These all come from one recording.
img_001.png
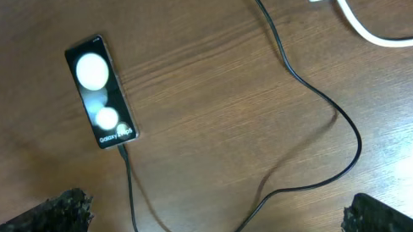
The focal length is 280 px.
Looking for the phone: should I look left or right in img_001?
left
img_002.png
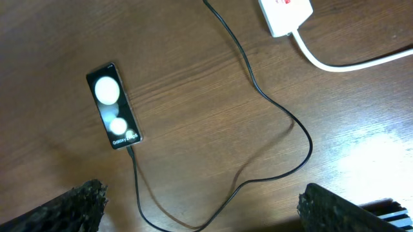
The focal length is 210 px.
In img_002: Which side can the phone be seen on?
left
